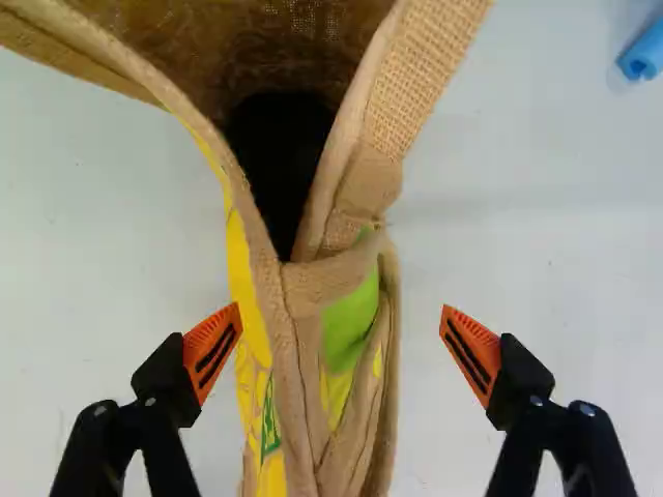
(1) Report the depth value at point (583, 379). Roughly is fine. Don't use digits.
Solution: forty-four centimetres
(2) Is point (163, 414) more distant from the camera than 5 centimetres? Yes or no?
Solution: yes
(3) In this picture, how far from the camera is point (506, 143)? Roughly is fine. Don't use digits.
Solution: thirty-seven centimetres
